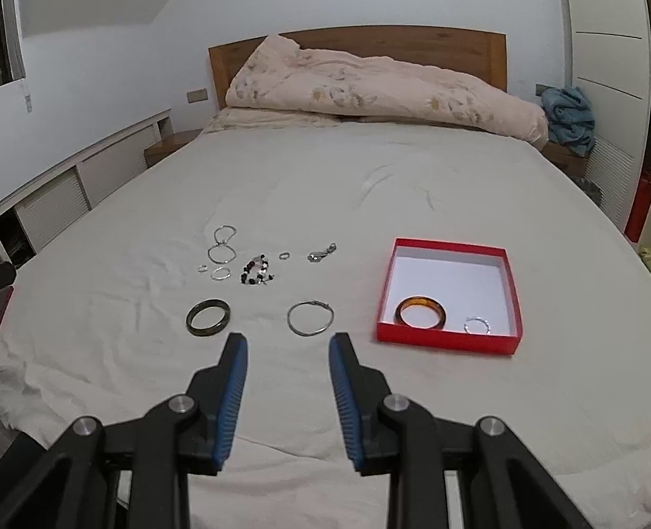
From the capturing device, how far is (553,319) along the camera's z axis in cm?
42.8

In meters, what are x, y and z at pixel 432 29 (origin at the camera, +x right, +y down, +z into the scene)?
(0.635, -1.283, 1.400)

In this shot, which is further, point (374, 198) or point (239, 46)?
point (239, 46)

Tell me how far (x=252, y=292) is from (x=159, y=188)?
0.701 metres

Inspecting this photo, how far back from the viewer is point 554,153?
53.26 inches

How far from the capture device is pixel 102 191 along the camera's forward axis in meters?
1.553

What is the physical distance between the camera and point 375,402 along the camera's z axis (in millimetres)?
83

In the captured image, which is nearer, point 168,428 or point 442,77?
point 168,428

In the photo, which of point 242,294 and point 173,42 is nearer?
point 242,294

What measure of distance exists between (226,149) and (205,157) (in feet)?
0.358

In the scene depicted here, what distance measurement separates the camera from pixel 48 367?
0.390 m

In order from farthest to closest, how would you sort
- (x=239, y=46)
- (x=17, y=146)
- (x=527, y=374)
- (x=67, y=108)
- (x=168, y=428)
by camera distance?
(x=239, y=46) > (x=67, y=108) > (x=17, y=146) > (x=527, y=374) > (x=168, y=428)

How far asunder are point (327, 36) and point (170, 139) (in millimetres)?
1254

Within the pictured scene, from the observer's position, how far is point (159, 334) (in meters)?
0.464

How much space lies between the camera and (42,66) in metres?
0.907

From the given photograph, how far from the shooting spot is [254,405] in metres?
0.366

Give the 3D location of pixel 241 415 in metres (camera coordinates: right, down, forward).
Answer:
(-0.097, 0.183, 0.355)

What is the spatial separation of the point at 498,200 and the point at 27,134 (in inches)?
74.06

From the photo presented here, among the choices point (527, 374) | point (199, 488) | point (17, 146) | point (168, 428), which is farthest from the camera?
point (17, 146)

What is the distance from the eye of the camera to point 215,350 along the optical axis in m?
0.439

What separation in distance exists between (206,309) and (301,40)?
1.741 meters

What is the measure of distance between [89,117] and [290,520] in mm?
1954

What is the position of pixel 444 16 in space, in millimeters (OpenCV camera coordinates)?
(713, -1363, 1346)
